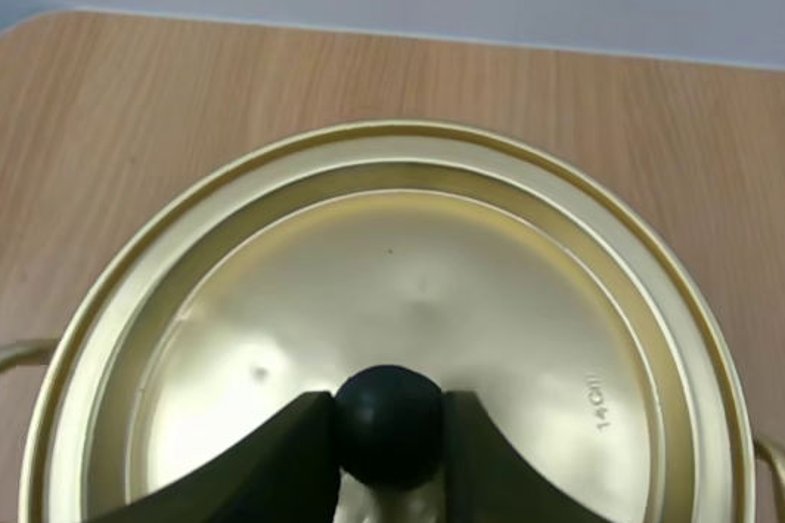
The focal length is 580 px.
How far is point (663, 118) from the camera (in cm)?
28.5
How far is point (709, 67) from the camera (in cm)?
29.9
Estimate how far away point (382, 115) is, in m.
0.277
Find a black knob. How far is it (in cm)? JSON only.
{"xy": [388, 436], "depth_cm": 11.3}
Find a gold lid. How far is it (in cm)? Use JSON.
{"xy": [413, 272], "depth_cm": 14.8}
